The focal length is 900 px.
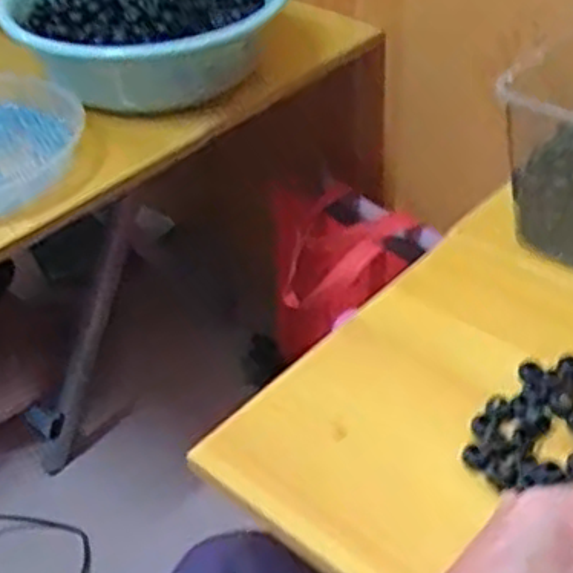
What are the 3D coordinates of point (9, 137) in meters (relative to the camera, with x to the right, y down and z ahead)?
(-0.272, -0.147, 0.883)

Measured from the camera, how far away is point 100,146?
84.8cm

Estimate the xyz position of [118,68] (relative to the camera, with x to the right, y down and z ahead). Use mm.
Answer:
(-157, -204, 836)

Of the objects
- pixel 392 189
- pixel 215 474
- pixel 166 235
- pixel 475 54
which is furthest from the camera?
pixel 166 235

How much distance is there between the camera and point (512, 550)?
45.2 cm

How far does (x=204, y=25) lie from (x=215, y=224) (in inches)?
24.27

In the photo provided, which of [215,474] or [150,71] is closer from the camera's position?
[215,474]

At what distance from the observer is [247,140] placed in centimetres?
136.4

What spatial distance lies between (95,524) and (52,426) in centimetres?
13.3

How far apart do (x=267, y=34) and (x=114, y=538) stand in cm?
61.0

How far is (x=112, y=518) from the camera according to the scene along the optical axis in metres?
1.099

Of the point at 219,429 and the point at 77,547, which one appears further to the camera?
the point at 77,547

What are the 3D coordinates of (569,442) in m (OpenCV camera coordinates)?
(0.179, 0.098, 0.574)

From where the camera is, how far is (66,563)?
1.065 m

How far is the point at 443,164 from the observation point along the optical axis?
1134mm

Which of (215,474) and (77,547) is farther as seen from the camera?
(77,547)

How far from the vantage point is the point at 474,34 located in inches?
40.60

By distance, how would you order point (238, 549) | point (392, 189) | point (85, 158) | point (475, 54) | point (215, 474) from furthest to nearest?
point (392, 189), point (475, 54), point (85, 158), point (238, 549), point (215, 474)

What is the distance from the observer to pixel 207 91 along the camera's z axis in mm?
918

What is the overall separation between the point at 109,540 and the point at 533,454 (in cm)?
66.7

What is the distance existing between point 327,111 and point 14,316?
1.781 feet

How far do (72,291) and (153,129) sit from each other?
0.534 metres

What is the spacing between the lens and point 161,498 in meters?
1.096
